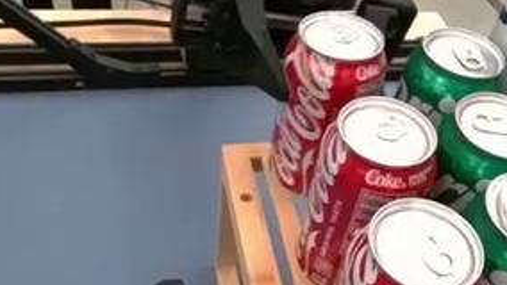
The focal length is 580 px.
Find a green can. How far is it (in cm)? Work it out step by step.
Location: (454, 70)
Endpoints: (417, 49), (475, 91)
Apparent span = sqrt((475 - 417)**2 + (91 - 49)**2) = 72 px
True span ~ 4.7 cm
Distance from the camera = focal length * true span / apparent span = 580 * 4.7 / 72 = 37.9 cm
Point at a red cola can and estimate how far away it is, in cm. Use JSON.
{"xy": [374, 171], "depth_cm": 30.0}
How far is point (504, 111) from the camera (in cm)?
33.6
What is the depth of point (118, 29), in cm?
80.6
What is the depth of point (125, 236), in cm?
59.9
